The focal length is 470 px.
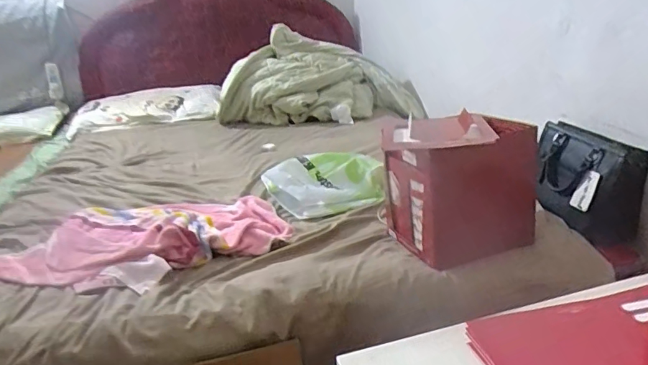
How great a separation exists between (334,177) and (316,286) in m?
0.483

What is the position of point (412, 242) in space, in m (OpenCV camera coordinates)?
(0.181, 0.123, 0.953)

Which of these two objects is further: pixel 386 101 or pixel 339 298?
pixel 386 101

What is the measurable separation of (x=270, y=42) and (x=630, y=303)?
1.826 m

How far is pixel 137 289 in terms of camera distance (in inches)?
34.53

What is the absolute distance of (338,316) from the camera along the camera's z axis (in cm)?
80.4

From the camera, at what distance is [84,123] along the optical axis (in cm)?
215.9

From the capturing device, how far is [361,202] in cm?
117.6

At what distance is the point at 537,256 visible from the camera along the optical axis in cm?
86.3

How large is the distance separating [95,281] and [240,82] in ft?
4.295

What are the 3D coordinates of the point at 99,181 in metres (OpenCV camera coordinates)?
(-0.701, -0.003, 1.458)

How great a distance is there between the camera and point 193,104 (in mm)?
2116

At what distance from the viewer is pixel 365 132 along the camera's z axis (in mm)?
1648

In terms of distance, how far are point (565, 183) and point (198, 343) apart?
2.768 feet

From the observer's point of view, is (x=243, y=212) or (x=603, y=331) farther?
(x=243, y=212)

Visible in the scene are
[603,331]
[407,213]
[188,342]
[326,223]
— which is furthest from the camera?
[326,223]

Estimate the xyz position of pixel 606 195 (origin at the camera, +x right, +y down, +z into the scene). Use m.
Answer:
(0.579, 0.026, 0.955)

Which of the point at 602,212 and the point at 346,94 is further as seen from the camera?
the point at 346,94

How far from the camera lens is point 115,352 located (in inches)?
29.58

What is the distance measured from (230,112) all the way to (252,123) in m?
0.109

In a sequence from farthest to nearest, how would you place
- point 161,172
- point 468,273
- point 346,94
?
point 346,94 > point 161,172 > point 468,273

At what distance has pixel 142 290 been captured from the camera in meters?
0.874

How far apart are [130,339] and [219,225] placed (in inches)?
15.46
